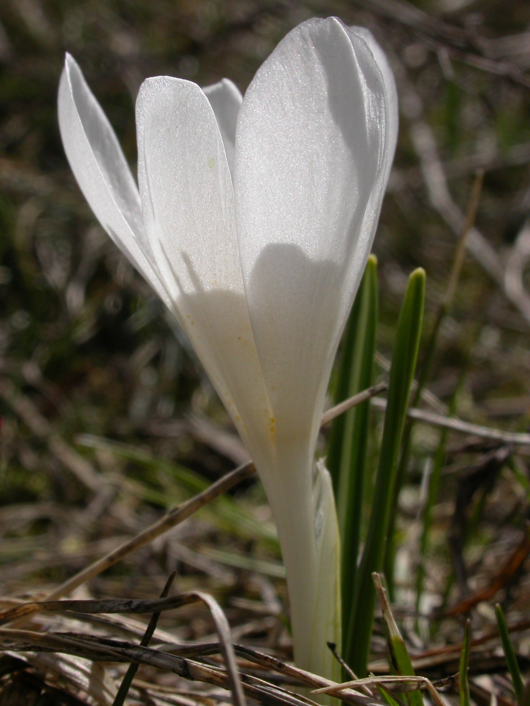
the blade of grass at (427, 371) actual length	7 centimetres
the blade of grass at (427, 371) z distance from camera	16 centimetres
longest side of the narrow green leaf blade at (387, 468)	5 centimetres
